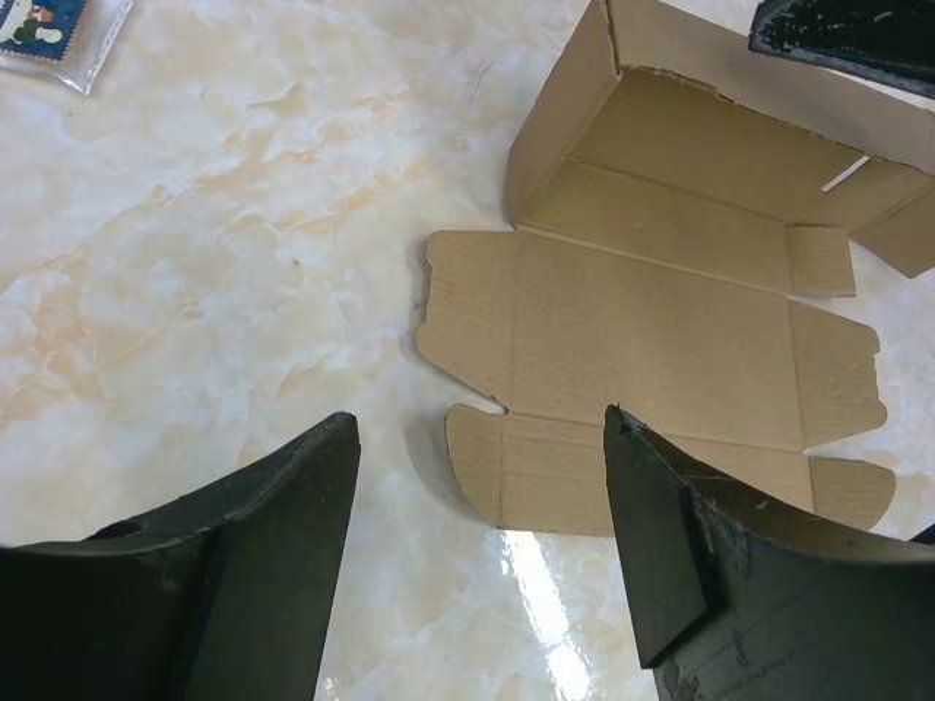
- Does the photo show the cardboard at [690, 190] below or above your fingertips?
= above
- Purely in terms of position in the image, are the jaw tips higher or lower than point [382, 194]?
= lower
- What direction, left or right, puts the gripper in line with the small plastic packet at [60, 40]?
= left
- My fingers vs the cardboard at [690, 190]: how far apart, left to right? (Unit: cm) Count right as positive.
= 11.8
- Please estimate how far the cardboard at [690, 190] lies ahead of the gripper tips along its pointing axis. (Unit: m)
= 0.193
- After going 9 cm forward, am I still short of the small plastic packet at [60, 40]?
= yes
